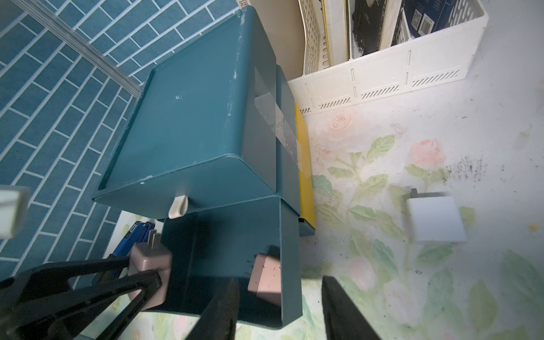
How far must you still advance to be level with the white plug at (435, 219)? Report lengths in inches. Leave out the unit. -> 4.8
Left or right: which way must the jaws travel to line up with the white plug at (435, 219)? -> right
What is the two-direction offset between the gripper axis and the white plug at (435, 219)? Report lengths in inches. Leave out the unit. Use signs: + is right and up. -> [7.6, -2.3]
